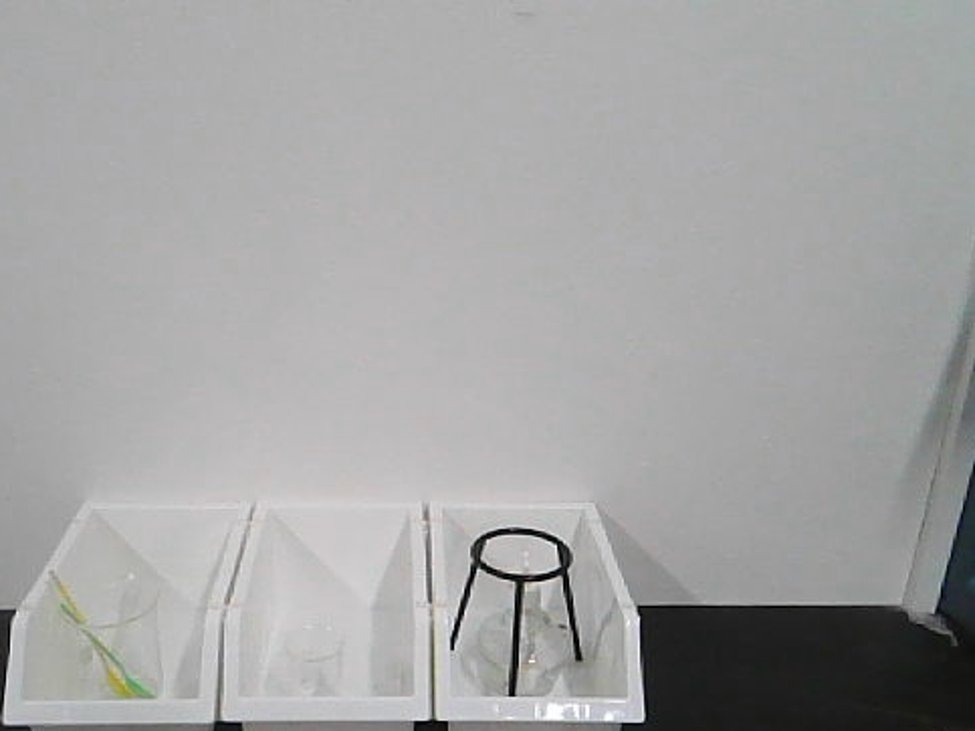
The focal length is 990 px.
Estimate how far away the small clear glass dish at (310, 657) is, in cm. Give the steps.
True size ≈ 4.9 cm
Endpoints: (281, 657), (338, 657)
Apparent size = 338 − 281 = 57 px
Depth = focal length × true size ÷ apparent size = 990 × 4.9 ÷ 57 = 85.1 cm
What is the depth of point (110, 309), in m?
0.84
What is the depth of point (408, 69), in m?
0.77
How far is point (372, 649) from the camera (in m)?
0.89
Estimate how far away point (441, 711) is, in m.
0.73
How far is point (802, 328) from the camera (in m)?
0.86
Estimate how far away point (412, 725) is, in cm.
74.5
